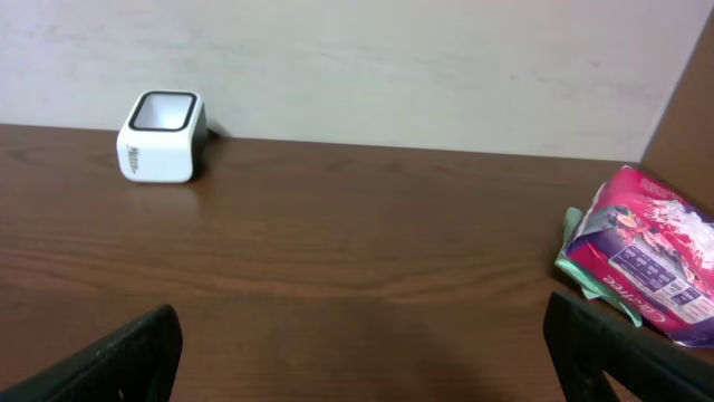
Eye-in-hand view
**Question:** Does the end effector need a leftward or rightward shift to align with the scanner at (x=164, y=136)? Answer in JSON.
**Answer:** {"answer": "left"}

**Question:** What distance is the packet at (x=654, y=259) from the robot's fingertips, in centimeters? Answer in JSON.
**Answer:** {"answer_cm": 30.3}

**Question:** What's the depth of the scanner at (x=164, y=136) in this frame, in centimeters? Answer in JSON.
**Answer:** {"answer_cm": 42.0}

